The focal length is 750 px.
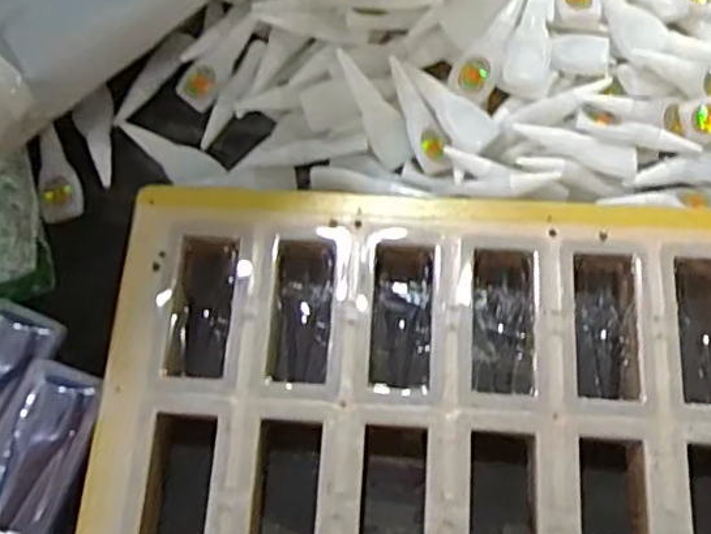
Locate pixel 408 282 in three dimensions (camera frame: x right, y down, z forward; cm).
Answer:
(3.4, 1.0, 47.0)

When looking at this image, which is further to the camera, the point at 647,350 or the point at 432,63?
the point at 432,63

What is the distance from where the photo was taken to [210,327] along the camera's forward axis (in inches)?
18.59

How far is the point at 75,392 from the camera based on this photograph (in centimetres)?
46.5

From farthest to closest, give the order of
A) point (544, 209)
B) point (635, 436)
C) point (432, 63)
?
point (432, 63), point (544, 209), point (635, 436)

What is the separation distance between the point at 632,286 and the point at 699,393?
0.243 feet

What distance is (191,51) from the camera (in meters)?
0.556

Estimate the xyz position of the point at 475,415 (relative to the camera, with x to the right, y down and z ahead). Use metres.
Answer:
(0.071, 0.087, 0.438)

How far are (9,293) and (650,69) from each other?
45.5 cm

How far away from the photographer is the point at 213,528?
1.388ft

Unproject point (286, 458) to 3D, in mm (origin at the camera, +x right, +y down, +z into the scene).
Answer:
(-44, 122, 474)

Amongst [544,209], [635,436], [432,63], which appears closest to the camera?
[635,436]

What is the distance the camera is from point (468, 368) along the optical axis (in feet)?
1.469

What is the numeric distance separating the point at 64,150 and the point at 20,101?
0.064m

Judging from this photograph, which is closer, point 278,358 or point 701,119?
point 278,358

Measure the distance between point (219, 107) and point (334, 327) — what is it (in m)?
0.194

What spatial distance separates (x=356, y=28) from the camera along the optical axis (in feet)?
1.743

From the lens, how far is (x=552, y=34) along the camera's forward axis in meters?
0.522

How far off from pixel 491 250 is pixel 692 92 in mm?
185

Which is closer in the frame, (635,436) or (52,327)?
(635,436)

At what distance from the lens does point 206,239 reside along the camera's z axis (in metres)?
0.487

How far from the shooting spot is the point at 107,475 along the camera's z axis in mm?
438

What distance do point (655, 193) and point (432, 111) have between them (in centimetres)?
15.9
